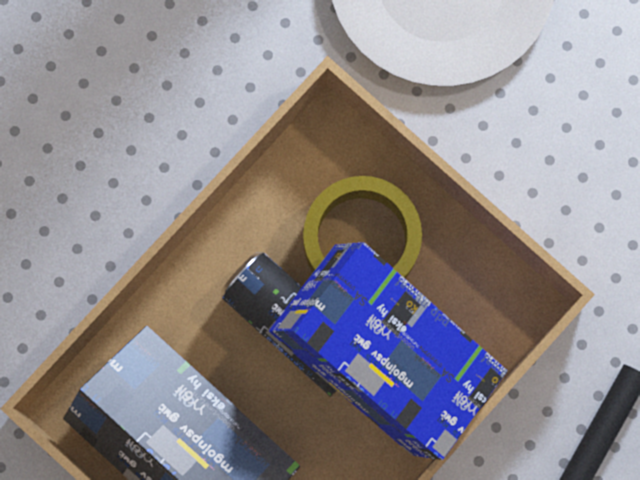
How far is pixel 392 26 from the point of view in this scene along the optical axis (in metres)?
1.878

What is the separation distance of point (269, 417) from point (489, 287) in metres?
0.220

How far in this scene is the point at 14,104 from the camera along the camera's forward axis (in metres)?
1.873

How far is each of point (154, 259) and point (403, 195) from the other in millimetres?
216

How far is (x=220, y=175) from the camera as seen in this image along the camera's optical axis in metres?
1.790

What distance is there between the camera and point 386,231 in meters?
1.858

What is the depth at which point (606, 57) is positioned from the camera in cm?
188.2

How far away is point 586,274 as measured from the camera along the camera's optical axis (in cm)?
185.7

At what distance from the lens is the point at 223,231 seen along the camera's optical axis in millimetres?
1857

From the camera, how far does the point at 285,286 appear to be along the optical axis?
5.914ft

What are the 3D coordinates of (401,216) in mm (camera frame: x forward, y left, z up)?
(1827, -69, 20)

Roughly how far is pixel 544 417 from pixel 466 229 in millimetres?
175

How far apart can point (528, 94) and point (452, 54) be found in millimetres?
75

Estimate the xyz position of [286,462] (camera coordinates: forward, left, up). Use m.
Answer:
(1.776, 0.028, -0.184)

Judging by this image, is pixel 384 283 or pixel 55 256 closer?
pixel 384 283

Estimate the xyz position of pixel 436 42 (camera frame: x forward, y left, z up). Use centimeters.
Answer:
(187.9, -10.2, 17.3)

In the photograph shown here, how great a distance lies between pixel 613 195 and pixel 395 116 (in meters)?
0.214

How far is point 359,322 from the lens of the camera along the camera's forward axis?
5.658 feet

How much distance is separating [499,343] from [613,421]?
0.387 feet

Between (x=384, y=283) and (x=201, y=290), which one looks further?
(x=201, y=290)
